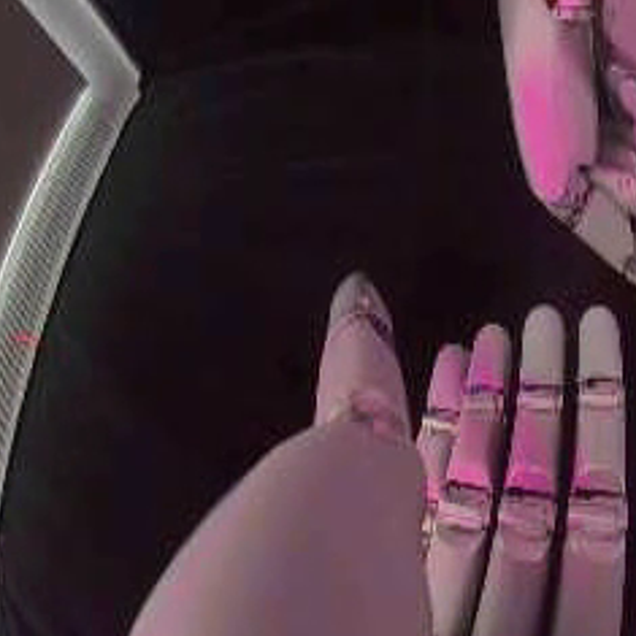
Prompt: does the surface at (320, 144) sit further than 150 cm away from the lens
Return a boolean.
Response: false

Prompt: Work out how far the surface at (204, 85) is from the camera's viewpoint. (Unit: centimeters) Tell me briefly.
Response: The camera sees the surface at (204, 85) at a depth of 134.5 cm.

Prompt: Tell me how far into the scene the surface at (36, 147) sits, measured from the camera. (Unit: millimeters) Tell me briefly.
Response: The distance between the lens and the surface at (36, 147) is 1253 mm.

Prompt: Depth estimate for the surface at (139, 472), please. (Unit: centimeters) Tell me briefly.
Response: From the viewpoint of this photo, the surface at (139, 472) is 75.5 cm away.

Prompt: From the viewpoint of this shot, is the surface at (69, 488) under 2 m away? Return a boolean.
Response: true

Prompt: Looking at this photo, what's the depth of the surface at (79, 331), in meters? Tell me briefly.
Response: The depth of the surface at (79, 331) is 1.047 m.

